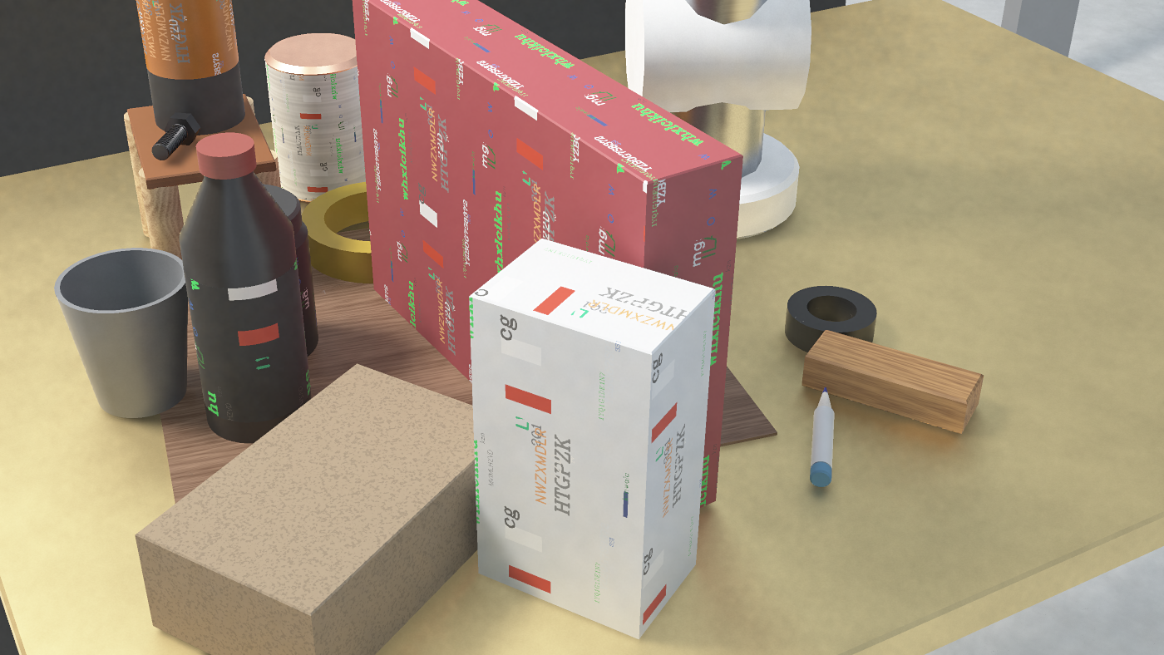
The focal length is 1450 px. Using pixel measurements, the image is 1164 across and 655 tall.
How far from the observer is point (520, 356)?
2.155 ft

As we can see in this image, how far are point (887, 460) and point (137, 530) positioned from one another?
1.367 ft

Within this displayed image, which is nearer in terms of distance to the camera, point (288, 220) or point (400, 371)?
point (288, 220)

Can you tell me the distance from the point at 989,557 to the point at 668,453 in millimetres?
206

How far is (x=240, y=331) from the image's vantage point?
792 millimetres

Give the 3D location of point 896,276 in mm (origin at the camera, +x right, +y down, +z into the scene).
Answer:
(219, -36, 1008)

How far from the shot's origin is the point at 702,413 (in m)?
0.695

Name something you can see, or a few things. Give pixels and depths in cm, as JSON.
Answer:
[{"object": "cup", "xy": [130, 340], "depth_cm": 81.5}, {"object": "bolt", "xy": [175, 135], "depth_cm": 93.6}]

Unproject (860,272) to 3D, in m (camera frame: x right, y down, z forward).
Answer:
(0.194, -0.039, 1.012)

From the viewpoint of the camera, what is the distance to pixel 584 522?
0.687 m

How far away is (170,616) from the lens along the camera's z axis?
2.277 ft

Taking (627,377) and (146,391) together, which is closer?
(627,377)

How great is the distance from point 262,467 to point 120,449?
154 mm

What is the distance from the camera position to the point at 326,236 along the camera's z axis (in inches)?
39.06

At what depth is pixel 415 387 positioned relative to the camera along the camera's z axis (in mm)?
779

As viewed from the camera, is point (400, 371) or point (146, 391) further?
point (400, 371)

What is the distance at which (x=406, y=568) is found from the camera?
69.6cm

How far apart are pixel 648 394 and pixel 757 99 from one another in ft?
1.445
